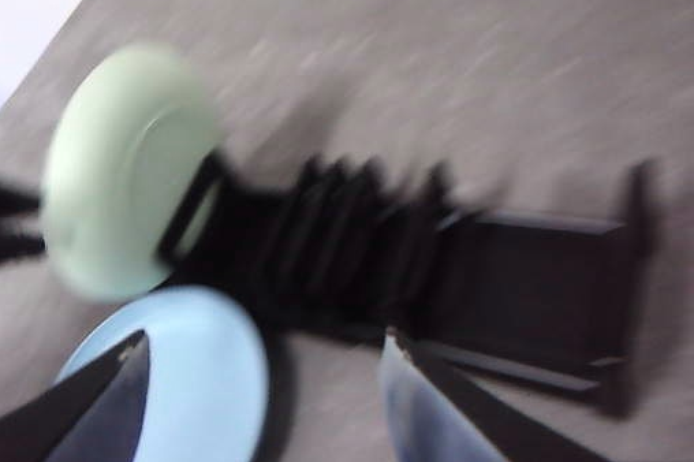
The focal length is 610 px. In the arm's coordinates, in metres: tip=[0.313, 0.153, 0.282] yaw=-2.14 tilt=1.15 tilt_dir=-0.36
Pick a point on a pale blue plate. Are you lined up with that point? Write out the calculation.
Pale blue plate: pixel (209, 371)
Spot straight below the gripper: below the image
Error right in the image ≈ -0.166 m
Error up in the image ≈ 0.166 m
Image right, in the arm's axes = (cos(yaw), sin(yaw)) = (cos(-2.14), sin(-2.14)) = (-0.539, -0.842)
Image up, in the arm's axes = (-sin(yaw), cos(yaw)) = (0.842, -0.539)
Move = error right * image right + error up * image up = -0.166 * (-0.539, -0.842) + 0.166 * (0.842, -0.539) = (0.229, 0.050) m
New position = tip + move = (0.313, 0.153) + (0.229, 0.050) = (0.542, 0.203) m
Distance to move = sqrt(0.229^2 + 0.050^2) = 0.234 m
Lined up (within 0.02 m)? 0.234 >= 0.02, so no
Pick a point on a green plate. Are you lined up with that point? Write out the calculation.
Green plate: pixel (137, 131)
Spot straight below the gripper: below the image
Error right in the image ≈ -0.140 m
Error up in the image ≈ 0.255 m
Image right, in the arm's axes = (cos(yaw), sin(yaw)) = (cos(-2.14), sin(-2.14)) = (-0.539, -0.842)
Image up, in the arm's axes = (-sin(yaw), cos(yaw)) = (0.842, -0.539)
Move = error right * image right + error up * image up = -0.140 * (-0.539, -0.842) + 0.255 * (0.842, -0.539) = (0.290, -0.020) m
New position = tip + move = (0.313, 0.153) + (0.290, -0.020) = (0.603, 0.133) m
Distance to move = sqrt(0.290^2 + (-0.020)^2) = 0.291 m
Lined up (within 0.02 m)? 0.291 >= 0.02, so no
